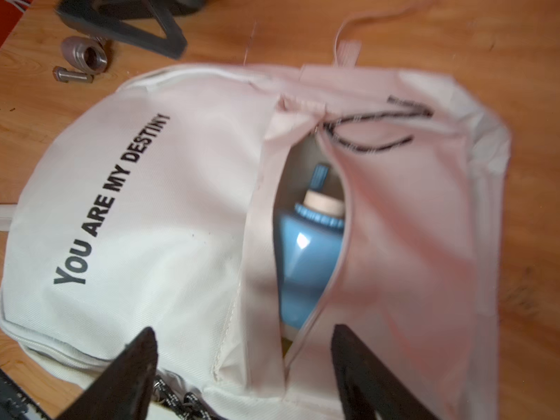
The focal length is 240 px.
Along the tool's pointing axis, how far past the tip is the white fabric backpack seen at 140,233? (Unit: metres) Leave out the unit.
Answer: 0.070
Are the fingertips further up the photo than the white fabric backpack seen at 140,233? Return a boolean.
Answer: False
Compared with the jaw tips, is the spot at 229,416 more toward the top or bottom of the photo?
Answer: Bottom
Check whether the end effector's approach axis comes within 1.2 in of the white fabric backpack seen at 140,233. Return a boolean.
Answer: False
